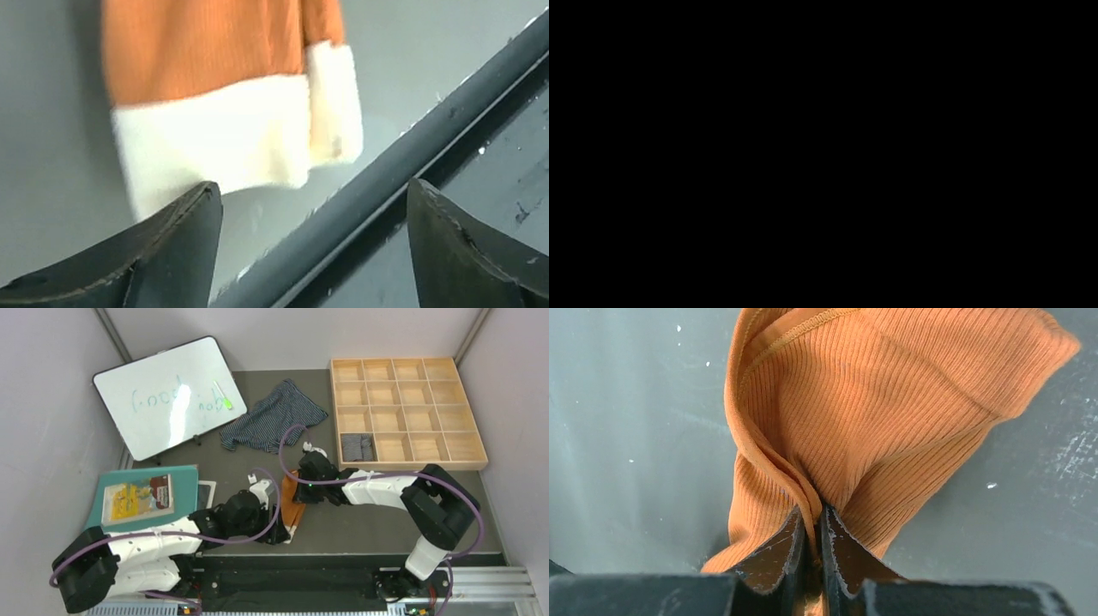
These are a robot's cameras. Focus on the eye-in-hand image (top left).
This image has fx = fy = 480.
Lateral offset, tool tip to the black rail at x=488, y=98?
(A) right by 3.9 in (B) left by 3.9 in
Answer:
A
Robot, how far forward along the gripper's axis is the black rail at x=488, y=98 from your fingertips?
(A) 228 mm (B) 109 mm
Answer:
B
